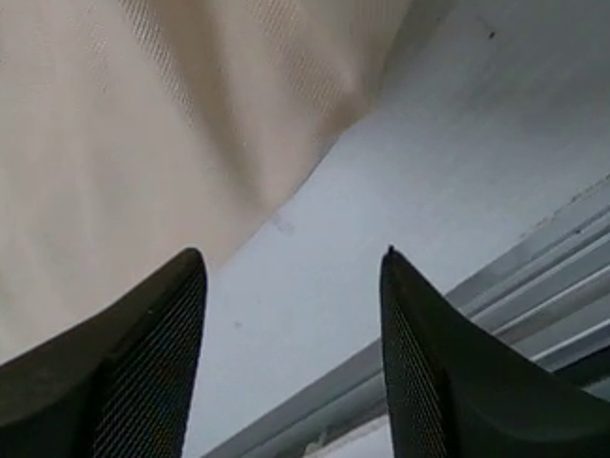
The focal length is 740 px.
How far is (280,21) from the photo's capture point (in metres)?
0.160

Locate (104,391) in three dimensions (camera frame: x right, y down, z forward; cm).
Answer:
(-2.2, 1.8, 8.3)

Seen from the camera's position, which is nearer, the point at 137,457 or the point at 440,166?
the point at 137,457

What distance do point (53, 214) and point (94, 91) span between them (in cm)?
6.5

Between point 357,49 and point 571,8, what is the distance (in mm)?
45

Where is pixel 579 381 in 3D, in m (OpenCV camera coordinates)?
(0.087, 0.048, 0.234)

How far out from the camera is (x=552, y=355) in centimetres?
24.2

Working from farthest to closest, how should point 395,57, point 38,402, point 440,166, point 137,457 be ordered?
point 440,166 → point 395,57 → point 137,457 → point 38,402

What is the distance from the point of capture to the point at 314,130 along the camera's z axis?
184 mm

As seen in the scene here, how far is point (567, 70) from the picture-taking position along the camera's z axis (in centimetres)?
15.7

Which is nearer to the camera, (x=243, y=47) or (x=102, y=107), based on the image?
(x=243, y=47)

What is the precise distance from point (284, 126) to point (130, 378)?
0.343 ft

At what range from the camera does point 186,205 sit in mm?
221

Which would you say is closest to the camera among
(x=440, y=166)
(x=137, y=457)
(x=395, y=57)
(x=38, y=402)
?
(x=38, y=402)

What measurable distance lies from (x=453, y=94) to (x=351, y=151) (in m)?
0.033

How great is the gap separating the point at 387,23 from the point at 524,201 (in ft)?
0.252

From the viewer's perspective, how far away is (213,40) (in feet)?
0.546

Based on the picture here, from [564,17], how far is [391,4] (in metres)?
0.041

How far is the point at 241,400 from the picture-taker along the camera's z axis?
0.326m

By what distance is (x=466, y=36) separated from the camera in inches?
6.12

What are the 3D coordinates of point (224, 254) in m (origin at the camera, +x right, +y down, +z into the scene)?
(-0.026, 0.008, 0.236)

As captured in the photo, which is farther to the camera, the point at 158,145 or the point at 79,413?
the point at 158,145

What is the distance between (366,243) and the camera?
0.220 meters
